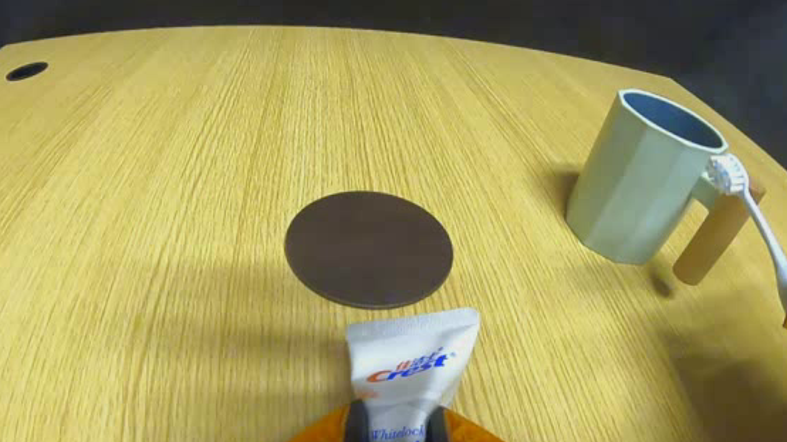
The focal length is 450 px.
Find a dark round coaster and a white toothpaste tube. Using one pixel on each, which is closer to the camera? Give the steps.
Dark round coaster: at (368, 248), depth ≈ 25.6 cm
White toothpaste tube: at (412, 350), depth ≈ 15.8 cm
Compare the depths: 15.8 < 25.6
Closer: white toothpaste tube
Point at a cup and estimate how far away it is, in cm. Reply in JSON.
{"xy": [658, 144], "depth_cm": 21.4}
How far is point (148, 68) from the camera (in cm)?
40.4
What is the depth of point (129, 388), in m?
0.167
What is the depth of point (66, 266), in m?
0.209
